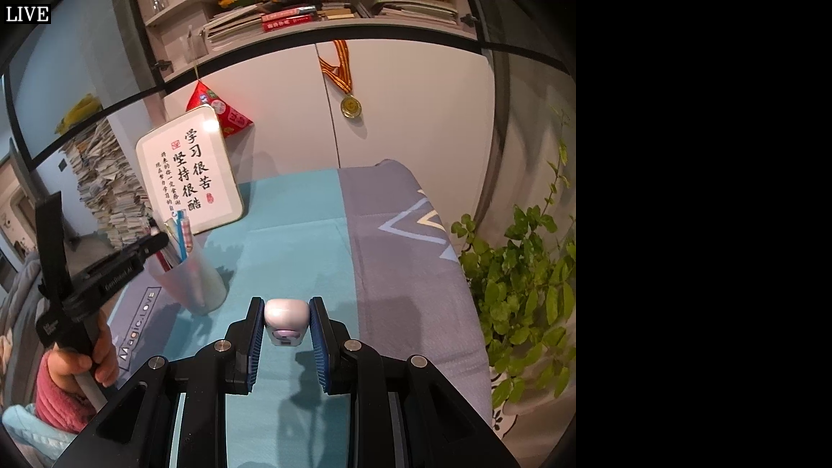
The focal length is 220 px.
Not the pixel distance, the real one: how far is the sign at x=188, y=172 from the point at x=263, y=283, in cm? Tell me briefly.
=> Somewhere around 26.1 centimetres.
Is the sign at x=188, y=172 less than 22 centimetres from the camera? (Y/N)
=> N
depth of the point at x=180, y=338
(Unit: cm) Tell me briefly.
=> Looks like 26.0 centimetres.
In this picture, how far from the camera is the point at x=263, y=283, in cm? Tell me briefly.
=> Around 29.8 centimetres.
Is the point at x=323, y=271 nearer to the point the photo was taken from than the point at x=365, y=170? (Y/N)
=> Y
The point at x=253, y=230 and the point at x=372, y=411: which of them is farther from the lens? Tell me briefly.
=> The point at x=253, y=230 is the farther one.
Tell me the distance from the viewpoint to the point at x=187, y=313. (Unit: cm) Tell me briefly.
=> Its depth is about 29.0 centimetres.
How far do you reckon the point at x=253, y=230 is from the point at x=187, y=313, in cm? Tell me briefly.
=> I get 18.0 centimetres.
